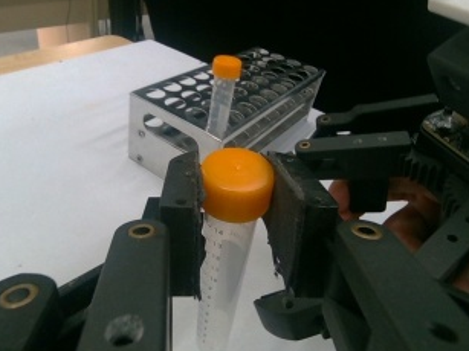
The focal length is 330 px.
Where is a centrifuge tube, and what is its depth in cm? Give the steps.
Location: (226, 64)
Edge pixels: (220, 138), (228, 56)
Span in the image = √((228 − 220)² + (138 − 56)²) = 82 px
Actual span ≈ 6.3 cm
Depth = focal length × actual span / span in the image = 330 × 6.3 / 82 = 25.4 cm
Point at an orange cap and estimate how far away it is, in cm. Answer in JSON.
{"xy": [236, 170], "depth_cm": 9.7}
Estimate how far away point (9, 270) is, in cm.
23.0
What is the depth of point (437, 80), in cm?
13.9
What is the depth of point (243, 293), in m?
0.24
